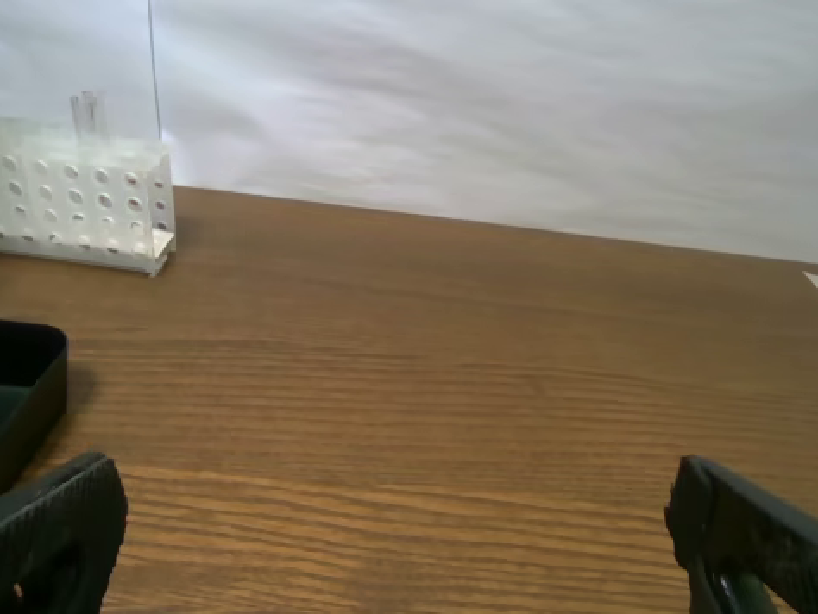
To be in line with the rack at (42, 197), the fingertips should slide 26.9 cm left.
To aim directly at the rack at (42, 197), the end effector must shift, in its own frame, down.
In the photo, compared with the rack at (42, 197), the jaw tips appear lower.
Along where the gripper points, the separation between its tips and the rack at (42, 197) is 33.2 cm.
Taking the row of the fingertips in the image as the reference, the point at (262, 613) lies below it.
